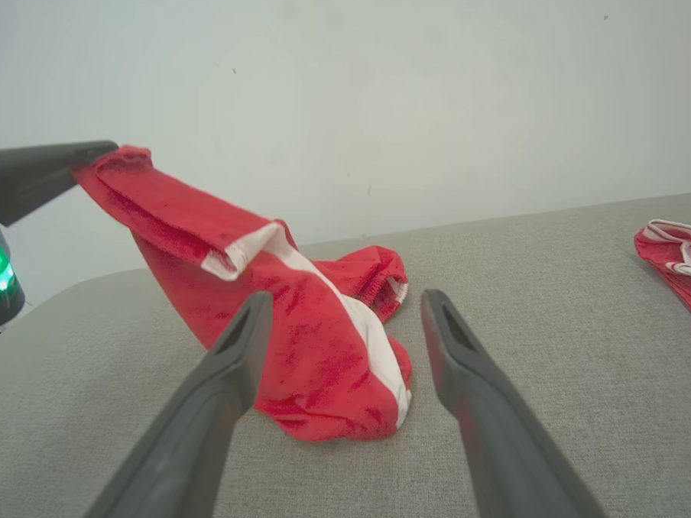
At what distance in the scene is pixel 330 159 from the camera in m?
0.67

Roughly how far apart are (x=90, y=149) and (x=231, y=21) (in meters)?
0.48

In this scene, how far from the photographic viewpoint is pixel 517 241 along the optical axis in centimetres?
39.8

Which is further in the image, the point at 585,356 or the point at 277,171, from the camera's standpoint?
the point at 277,171

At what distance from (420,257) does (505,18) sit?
1.278 feet

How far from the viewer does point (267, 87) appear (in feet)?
2.10

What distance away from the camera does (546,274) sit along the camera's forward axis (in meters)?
0.33

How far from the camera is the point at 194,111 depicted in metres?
0.68

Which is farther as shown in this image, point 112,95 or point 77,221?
point 77,221

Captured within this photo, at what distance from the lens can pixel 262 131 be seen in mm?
675

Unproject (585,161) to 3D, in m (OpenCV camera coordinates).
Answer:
(0.389, -0.158, 0.596)

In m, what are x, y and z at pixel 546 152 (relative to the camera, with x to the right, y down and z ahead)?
(0.326, -0.172, 0.602)

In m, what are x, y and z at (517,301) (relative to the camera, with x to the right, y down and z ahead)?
(0.145, 0.036, 0.306)

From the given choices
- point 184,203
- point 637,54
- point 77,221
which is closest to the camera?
point 184,203

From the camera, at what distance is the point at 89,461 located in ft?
0.89

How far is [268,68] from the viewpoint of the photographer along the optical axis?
0.63 meters

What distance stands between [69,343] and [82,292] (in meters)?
0.17

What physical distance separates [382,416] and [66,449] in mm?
260

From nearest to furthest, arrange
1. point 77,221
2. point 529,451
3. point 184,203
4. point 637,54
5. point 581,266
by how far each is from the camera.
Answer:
1. point 529,451
2. point 184,203
3. point 581,266
4. point 637,54
5. point 77,221

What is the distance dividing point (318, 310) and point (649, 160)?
0.64 meters

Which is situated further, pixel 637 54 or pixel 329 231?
pixel 329 231

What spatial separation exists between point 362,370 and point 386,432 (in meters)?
0.04

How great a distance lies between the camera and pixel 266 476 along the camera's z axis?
228 mm
